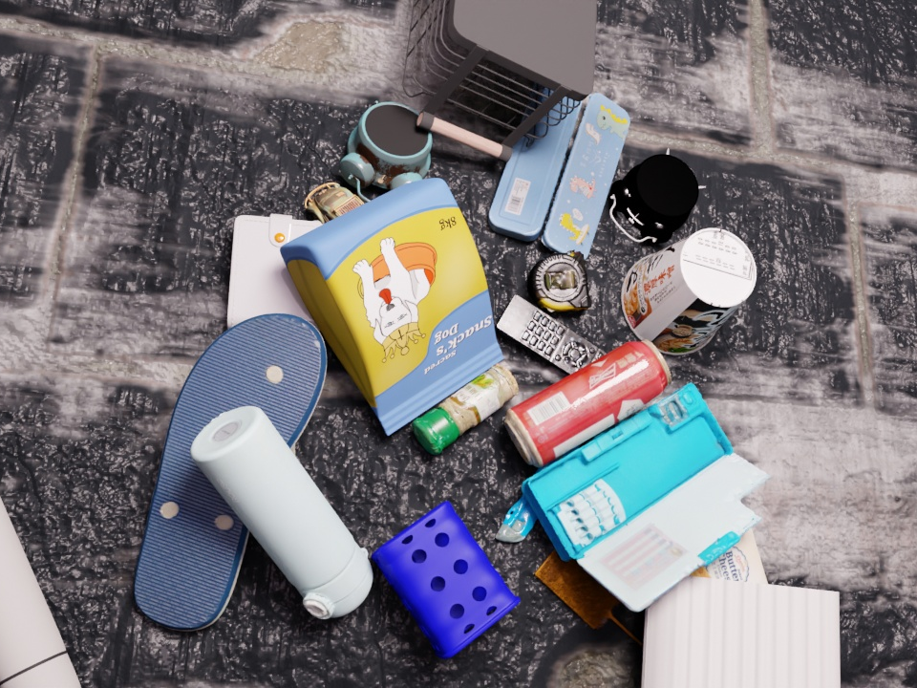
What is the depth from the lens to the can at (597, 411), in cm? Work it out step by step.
Edge pixels: (514, 444), (665, 359)
Real span parallel to the image plane ≈ 17.7 cm
Span in the image = √((665 − 514)² + (444 − 359)²) = 173 px
Focal length ≈ 880 px
Depth = focal length × real span ÷ span in the image = 880 × 17.7 ÷ 173 = 90.0 cm
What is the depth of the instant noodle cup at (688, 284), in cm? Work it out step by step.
Edge pixels: (734, 234), (640, 339)
Real span parallel to the image plane ≈ 15.3 cm
Span in the image = √((734 − 640)² + (339 − 234)²) = 141 px
Depth = focal length × real span ÷ span in the image = 880 × 15.3 ÷ 141 = 95.5 cm
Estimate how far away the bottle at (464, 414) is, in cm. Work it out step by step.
Edge pixels: (419, 443), (512, 373)
Real span parallel to the image plane ≈ 11.7 cm
Span in the image = √((512 − 419)² + (443 − 373)²) = 116 px
Depth = focal length × real span ÷ span in the image = 880 × 11.7 ÷ 116 = 88.8 cm
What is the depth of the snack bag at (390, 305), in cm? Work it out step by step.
Edge pixels: (356, 208), (453, 393)
Real span parallel to the image plane ≈ 20.4 cm
Span in the image = √((453 − 356)² + (393 − 208)²) = 209 px
Depth = focal length × real span ÷ span in the image = 880 × 20.4 ÷ 209 = 85.9 cm
